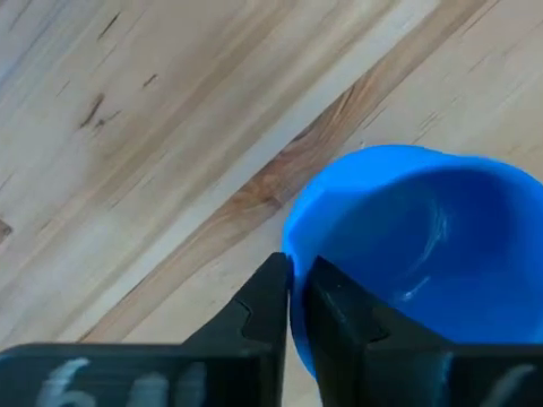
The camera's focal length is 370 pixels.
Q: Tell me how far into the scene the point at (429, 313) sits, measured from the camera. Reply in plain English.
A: The point at (429, 313) appears at a camera distance of 12.5 cm.
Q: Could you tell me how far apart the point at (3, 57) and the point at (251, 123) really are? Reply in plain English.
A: From the point at (3, 57) to the point at (251, 123) it is 7.7 cm.
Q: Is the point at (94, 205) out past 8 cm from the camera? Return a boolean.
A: True
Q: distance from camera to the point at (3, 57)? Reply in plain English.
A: The point at (3, 57) sits 10.7 cm from the camera.
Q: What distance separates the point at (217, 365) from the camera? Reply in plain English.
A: In this image, the depth of the point at (217, 365) is roughly 3.5 cm.
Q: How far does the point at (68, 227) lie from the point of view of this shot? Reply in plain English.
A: Measured from the camera, the point at (68, 227) is 12.7 cm away.
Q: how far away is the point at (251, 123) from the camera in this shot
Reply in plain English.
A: Looking through the camera, the point at (251, 123) is about 12.3 cm away.
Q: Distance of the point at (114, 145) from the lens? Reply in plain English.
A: The z-distance from the camera to the point at (114, 145) is 12.0 cm.
